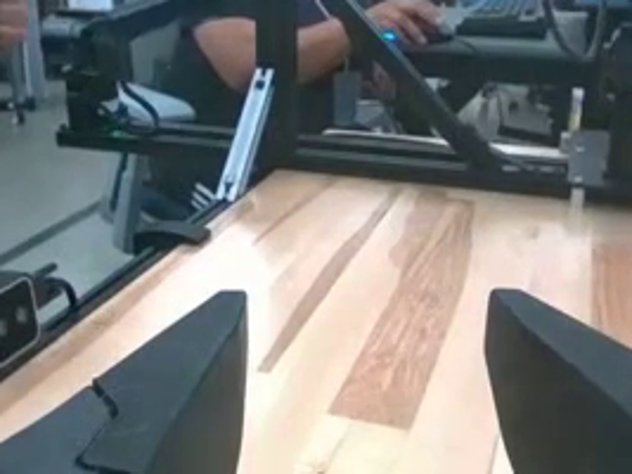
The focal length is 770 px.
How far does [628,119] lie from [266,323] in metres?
0.401

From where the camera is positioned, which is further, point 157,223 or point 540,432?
point 157,223

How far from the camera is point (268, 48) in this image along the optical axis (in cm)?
76.6

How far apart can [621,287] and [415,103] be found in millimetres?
277

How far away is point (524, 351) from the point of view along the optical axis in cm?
9.4

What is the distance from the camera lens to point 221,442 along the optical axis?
8.7 centimetres

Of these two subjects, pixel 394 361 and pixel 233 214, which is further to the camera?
pixel 233 214

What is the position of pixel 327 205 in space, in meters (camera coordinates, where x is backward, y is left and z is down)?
(-0.711, -0.010, -0.030)

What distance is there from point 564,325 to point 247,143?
668 millimetres

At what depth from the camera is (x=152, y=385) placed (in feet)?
0.247

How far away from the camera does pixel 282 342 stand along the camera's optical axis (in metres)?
0.480

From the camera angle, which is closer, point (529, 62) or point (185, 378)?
point (185, 378)

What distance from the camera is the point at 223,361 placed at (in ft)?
0.281

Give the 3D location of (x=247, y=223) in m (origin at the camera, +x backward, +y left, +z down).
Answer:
(-0.664, 0.060, -0.012)

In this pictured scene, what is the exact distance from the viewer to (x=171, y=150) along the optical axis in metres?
0.848

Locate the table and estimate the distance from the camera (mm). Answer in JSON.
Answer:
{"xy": [353, 325], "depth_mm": 500}

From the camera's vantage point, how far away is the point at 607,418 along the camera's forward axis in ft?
0.248

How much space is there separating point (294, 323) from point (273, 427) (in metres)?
0.110
